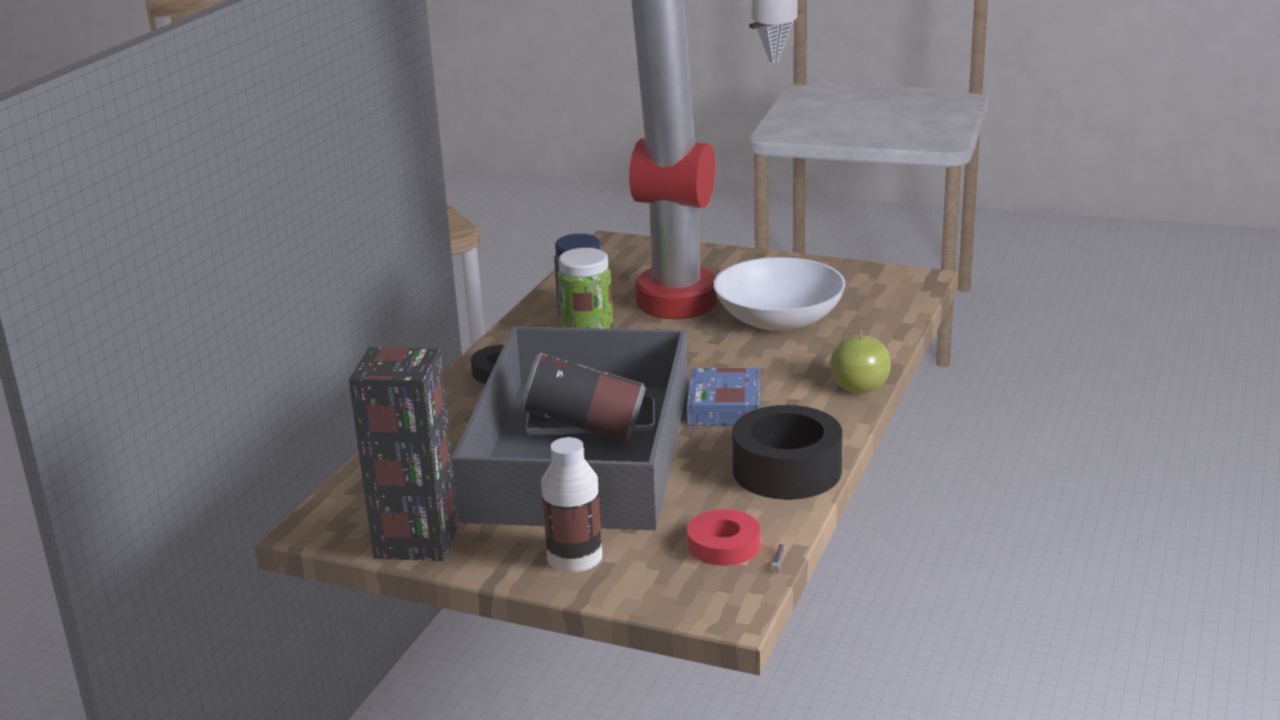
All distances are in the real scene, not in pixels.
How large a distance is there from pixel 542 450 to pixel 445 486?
7.80 inches

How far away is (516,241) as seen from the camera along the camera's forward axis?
3894 millimetres

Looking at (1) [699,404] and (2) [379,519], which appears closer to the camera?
(2) [379,519]

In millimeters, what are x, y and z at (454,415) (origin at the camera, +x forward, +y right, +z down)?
(1771, -210, 63)

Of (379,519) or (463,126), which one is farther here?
(463,126)

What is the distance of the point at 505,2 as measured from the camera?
410.0 centimetres

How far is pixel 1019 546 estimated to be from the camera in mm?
2609

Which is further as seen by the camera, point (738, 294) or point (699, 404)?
point (738, 294)

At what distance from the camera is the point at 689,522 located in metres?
1.518

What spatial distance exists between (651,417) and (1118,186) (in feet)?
8.087

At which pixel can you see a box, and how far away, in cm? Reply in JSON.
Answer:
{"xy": [405, 452], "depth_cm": 145.6}

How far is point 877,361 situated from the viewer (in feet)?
5.726

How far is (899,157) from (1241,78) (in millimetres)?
1128

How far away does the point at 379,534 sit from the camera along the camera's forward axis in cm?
150.2

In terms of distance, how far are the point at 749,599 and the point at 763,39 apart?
1.125 meters

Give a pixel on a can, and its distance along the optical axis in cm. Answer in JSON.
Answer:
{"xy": [582, 397], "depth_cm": 164.8}

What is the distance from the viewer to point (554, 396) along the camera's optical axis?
5.410 ft

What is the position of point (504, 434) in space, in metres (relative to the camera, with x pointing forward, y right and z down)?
(1.721, -0.149, 0.082)

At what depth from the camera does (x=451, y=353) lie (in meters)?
2.426
